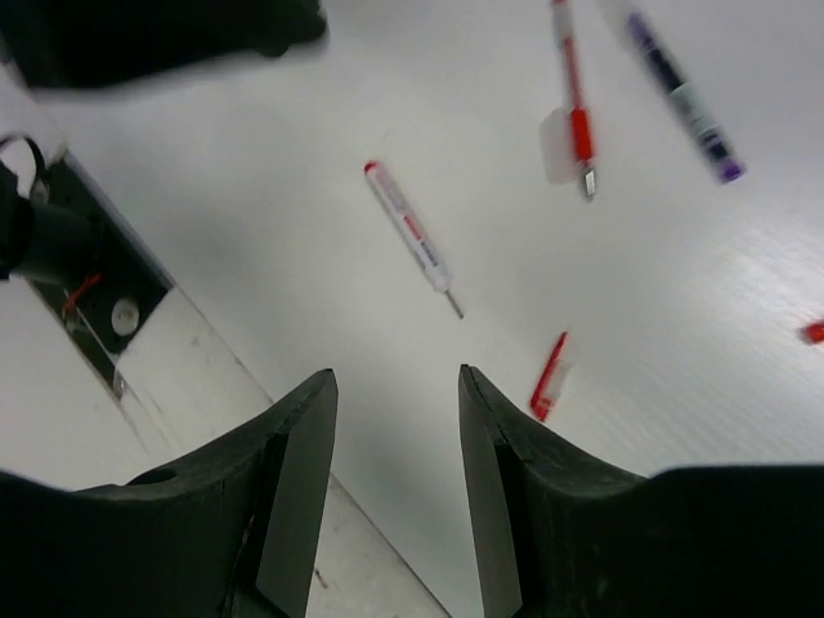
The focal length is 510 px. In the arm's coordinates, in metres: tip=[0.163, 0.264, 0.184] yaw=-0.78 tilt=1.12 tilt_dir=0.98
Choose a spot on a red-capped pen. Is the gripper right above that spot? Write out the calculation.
Red-capped pen: at (580, 122)
Going straight down, the gripper lands at: (509, 397)
Error right in the image ≈ 0.052 m
Error up in the image ≈ 0.153 m
Image right, in the arm's axes = (cos(yaw), sin(yaw)) = (cos(-0.78), sin(-0.78)) = (0.711, -0.703)
Image up, in the arm's axes = (-sin(yaw), cos(yaw)) = (0.703, 0.711)
Move = error right × image right + error up × image up = 0.052 × (0.711, -0.703) + 0.153 × (0.703, 0.711) = (0.145, 0.072) m
Target = tip + move = (0.163, 0.264) + (0.145, 0.072) = (0.308, 0.336) m
Length of the move = √(0.145² + 0.072²) = 0.162 m
Lined up (within 0.02 m)? 0.162 ≥ 0.02, so no
